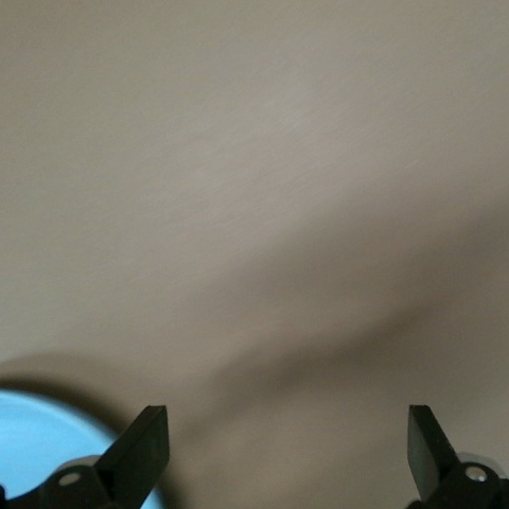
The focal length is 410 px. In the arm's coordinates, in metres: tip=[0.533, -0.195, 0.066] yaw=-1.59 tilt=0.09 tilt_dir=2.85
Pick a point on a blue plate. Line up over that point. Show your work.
Blue plate: at (25, 434)
Spot straight below the gripper: (300, 345)
Error right in the image ~ -0.164 m
Error up in the image ~ -0.051 m
Image right, in the arm's axes = (cos(yaw), sin(yaw)) = (cos(-1.59), sin(-1.59)) = (-0.019, -1.000)
Image up, in the arm's axes = (-sin(yaw), cos(yaw)) = (1.000, -0.019)
Move = error right * image right + error up * image up = -0.164 * (-0.019, -1.000) + (-0.051) * (1.000, -0.019) = (-0.048, 0.165) m
Goal = tip + move = (0.533, -0.195) + (-0.048, 0.165) = (0.485, -0.030) m
Distance to move = sqrt((-0.048)**2 + 0.165**2) = 0.172 m
Lined up before moving (within 0.02 m)? 0.172 >= 0.02, so no
